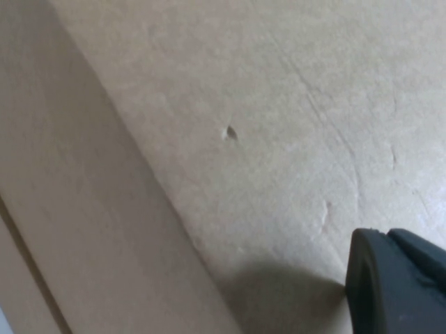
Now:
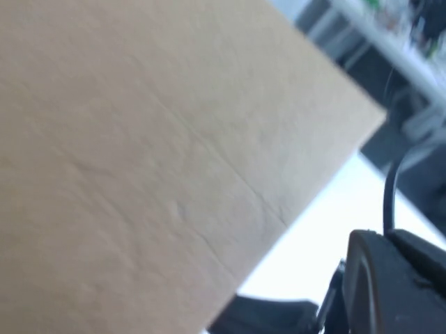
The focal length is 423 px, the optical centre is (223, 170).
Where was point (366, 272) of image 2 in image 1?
on the gripper
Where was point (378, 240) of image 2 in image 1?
on the gripper
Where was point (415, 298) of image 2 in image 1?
on the gripper
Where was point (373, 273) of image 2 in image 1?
on the gripper
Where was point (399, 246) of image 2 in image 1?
on the gripper
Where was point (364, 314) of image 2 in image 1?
on the gripper
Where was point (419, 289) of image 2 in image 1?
on the gripper
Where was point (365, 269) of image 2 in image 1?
on the gripper
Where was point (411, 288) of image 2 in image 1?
on the gripper
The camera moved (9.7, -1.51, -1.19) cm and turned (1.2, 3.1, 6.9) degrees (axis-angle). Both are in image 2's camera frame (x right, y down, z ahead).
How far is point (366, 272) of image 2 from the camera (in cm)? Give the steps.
In image 1: it moves with the camera, so can't triangulate
Estimated depth: about 9.6 cm
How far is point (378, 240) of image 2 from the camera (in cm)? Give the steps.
In image 1: it moves with the camera, so can't triangulate
Estimated depth: about 10.8 cm
